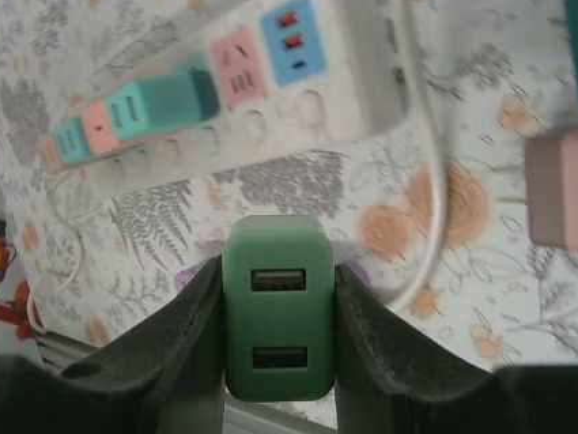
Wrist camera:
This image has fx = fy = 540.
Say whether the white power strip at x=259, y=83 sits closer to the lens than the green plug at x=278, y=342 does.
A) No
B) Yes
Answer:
A)
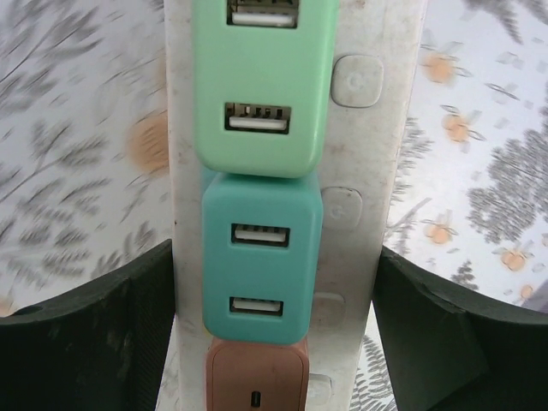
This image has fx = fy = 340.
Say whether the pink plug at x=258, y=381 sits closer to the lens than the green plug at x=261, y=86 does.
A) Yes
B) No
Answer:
B)
